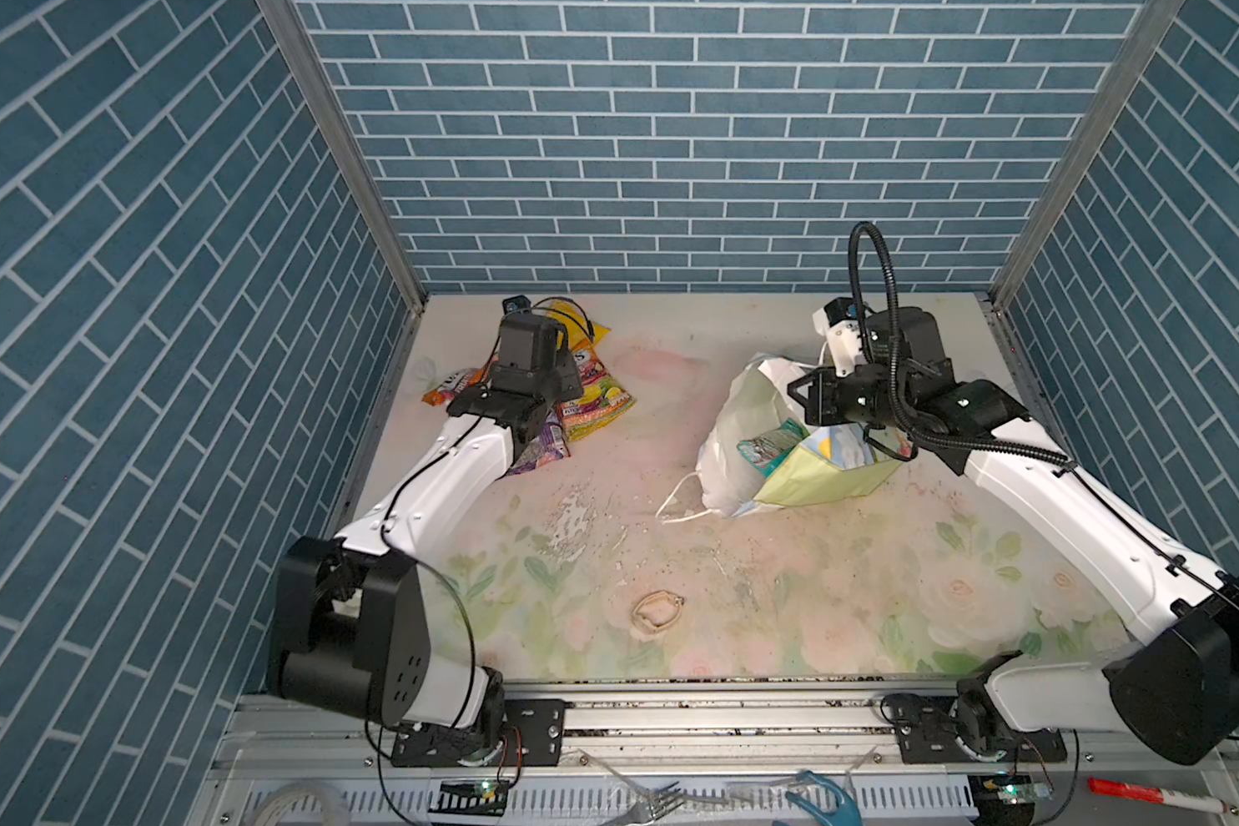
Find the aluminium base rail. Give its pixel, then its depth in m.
(649, 725), 0.769 m
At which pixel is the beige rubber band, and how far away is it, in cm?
(644, 627), 82.0 cm
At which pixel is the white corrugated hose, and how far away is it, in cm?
(323, 796), 70.4 cm
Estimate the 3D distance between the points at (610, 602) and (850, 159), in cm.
80.9
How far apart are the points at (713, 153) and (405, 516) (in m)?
0.774
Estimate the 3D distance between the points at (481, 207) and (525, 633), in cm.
72.6
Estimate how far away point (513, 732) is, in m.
0.745
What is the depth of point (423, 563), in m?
0.445
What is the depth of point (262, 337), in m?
0.832
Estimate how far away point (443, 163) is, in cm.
105.9
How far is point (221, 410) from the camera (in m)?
0.752
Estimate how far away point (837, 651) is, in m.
0.824
